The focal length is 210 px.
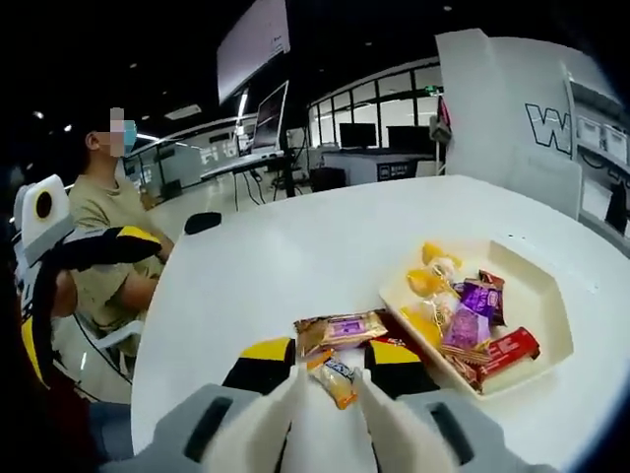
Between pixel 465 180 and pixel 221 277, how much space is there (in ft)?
3.173

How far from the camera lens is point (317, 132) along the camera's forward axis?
16.493ft

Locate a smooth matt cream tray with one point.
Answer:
[551, 325]

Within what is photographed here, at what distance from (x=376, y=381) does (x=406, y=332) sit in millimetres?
83

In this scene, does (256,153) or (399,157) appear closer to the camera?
(256,153)

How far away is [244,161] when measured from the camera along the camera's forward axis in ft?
1.901

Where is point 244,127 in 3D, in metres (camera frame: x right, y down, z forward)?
(-2.276, -3.315, 4.702)

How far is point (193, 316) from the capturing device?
0.626ft

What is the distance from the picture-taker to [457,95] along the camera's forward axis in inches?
62.76

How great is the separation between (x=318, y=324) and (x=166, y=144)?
6.547 m

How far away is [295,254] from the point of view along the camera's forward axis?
0.973 ft

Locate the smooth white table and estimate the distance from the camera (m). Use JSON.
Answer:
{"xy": [266, 266], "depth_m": 0.275}

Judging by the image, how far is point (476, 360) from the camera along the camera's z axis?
0.102 m

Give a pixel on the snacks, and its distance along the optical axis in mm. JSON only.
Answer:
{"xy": [344, 328], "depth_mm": 154}

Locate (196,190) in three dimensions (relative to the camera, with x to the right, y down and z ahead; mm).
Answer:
(-3675, -1611, 4843)

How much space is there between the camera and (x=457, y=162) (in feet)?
6.590

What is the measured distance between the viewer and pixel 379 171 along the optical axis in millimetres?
2014

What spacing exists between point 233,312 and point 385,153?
91.82 inches

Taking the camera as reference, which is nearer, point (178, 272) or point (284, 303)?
point (284, 303)

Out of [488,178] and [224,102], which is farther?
[488,178]
